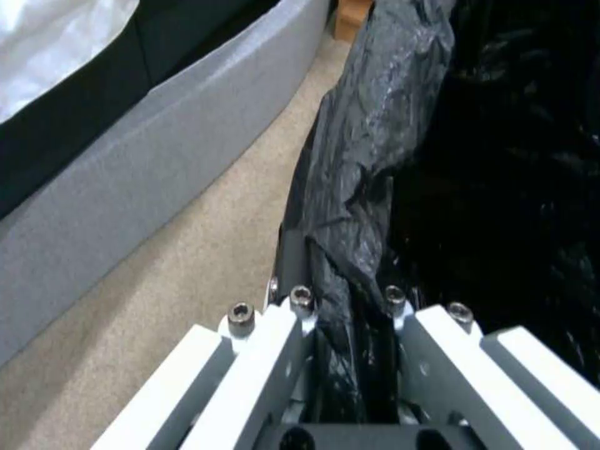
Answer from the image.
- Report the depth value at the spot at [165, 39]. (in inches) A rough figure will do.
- 18 inches.
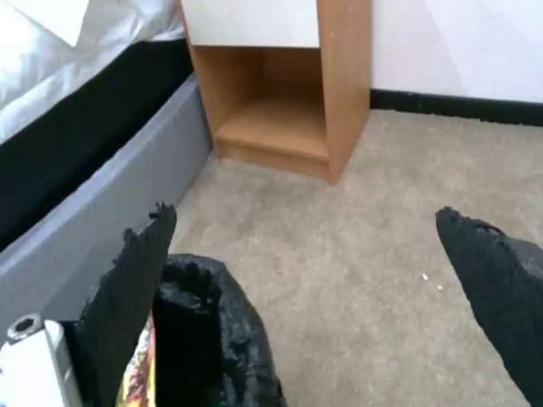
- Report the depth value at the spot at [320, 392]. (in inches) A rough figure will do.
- 21 inches.
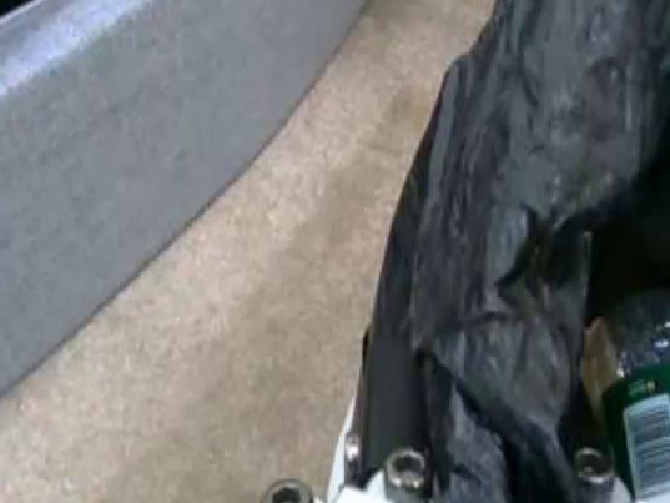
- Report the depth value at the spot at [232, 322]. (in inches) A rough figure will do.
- 21 inches.
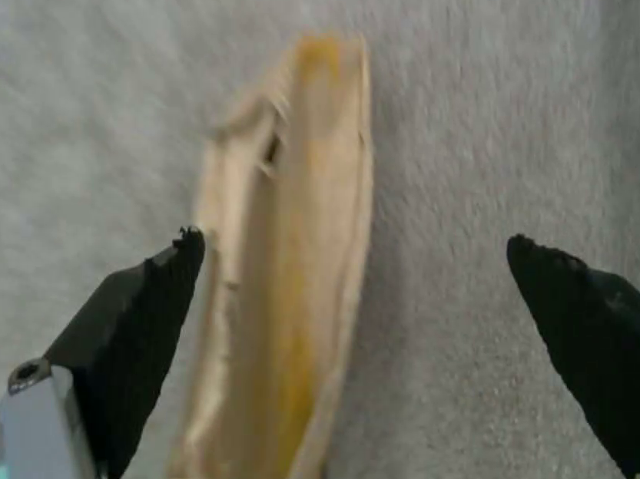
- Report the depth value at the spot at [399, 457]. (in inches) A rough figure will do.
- 7 inches.
